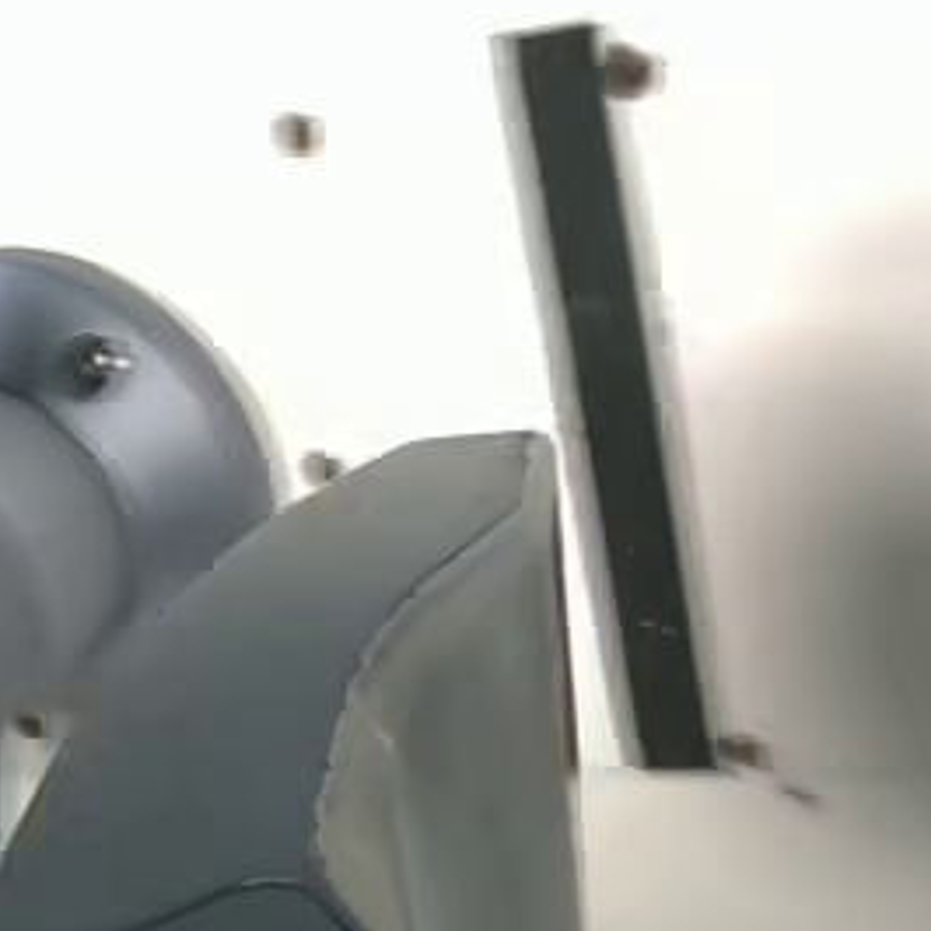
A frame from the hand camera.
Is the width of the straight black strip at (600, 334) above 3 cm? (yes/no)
No.
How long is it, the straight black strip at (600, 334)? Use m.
It comes to about 0.148 m.
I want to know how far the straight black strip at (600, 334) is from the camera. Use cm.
The camera is 25.4 cm from the straight black strip at (600, 334).
